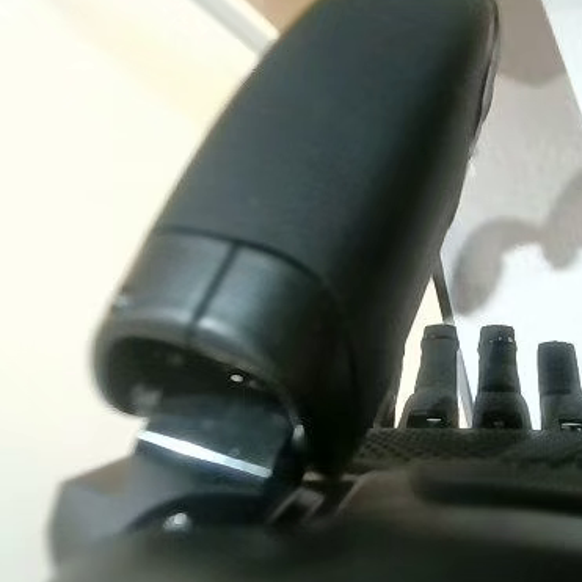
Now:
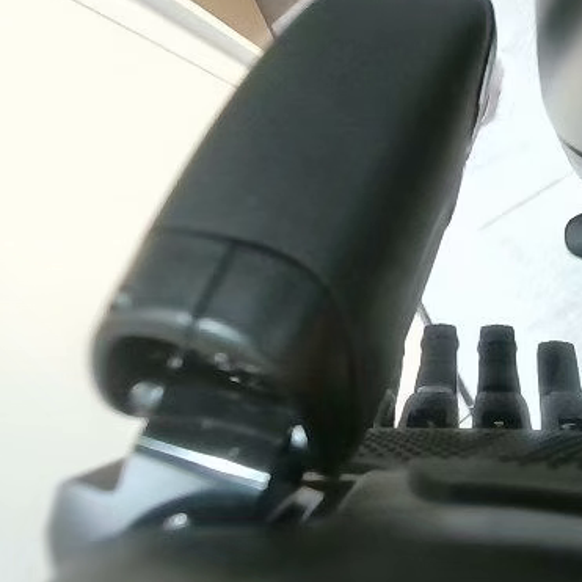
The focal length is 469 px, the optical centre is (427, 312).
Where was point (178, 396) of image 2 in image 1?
on the gripper
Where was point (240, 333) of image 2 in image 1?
on the gripper
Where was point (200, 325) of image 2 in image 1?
on the gripper
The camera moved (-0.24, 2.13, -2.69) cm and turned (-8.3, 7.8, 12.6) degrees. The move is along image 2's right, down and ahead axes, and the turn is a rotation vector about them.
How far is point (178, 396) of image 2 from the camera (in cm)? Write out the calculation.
Match in image 1: it moves with the camera, so can't triangulate
Depth by eye: about 5.7 cm
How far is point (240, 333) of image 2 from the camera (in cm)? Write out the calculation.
Match in image 1: it moves with the camera, so can't triangulate
Depth by eye: about 4.7 cm
